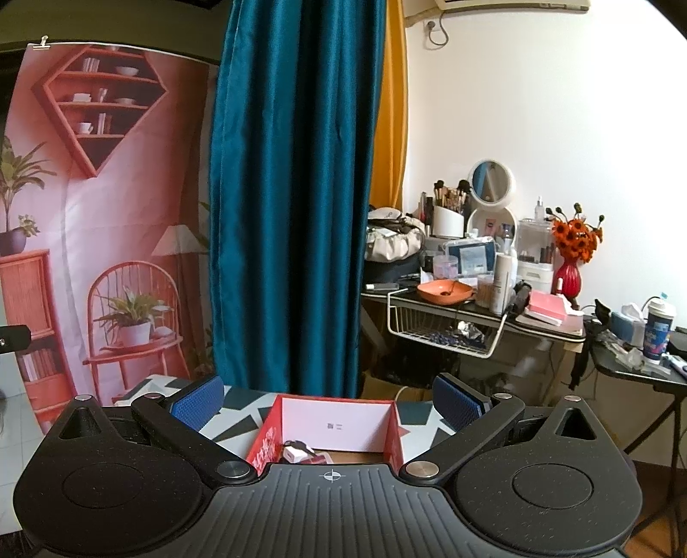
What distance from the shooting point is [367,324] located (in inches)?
48.39

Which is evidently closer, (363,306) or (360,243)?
(360,243)

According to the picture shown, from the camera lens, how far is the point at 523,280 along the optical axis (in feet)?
3.345

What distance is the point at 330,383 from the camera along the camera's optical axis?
0.967m

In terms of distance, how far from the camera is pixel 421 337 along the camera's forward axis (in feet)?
3.019

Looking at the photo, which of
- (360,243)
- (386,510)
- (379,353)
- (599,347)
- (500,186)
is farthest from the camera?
(379,353)

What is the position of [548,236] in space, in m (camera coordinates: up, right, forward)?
(0.239, 0.802, 0.963)

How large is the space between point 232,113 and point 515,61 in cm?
125.6

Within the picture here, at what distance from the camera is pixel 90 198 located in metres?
0.893

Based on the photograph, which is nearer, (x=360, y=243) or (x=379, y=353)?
(x=360, y=243)

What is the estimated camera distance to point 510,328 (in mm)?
737

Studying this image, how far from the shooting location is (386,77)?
1118 mm

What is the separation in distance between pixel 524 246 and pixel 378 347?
719 mm

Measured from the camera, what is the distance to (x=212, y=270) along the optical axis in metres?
0.768

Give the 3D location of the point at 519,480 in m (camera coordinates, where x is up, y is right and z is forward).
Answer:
(-0.035, 0.037, 0.047)

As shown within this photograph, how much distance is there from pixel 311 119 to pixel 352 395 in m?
0.865

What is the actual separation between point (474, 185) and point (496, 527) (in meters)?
1.318

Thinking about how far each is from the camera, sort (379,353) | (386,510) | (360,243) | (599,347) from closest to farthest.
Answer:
(386,510)
(599,347)
(360,243)
(379,353)

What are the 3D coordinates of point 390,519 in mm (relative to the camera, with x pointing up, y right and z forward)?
(-36, 10, 44)

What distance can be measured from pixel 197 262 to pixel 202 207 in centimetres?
24.0

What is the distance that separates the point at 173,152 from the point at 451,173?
1.154 metres

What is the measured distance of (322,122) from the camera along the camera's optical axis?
0.732 metres

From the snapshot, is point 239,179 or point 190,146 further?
point 190,146
